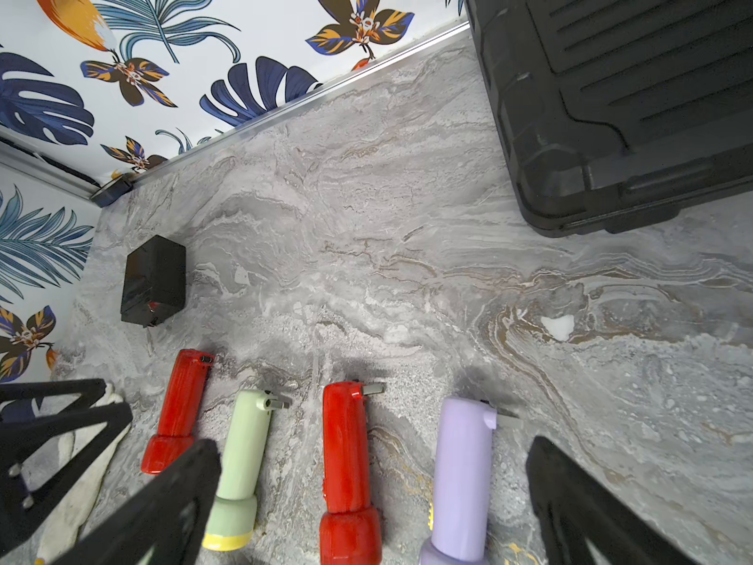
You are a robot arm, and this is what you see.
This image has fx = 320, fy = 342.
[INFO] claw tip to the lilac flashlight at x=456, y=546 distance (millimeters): 160
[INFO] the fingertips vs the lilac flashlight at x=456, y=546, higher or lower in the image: higher
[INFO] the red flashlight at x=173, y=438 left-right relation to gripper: left
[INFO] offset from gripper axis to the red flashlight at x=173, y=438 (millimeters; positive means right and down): -220, 212
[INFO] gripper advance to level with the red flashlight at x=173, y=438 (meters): 0.170
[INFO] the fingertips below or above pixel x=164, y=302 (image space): below
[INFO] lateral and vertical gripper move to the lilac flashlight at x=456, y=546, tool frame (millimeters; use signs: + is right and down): 51, 145
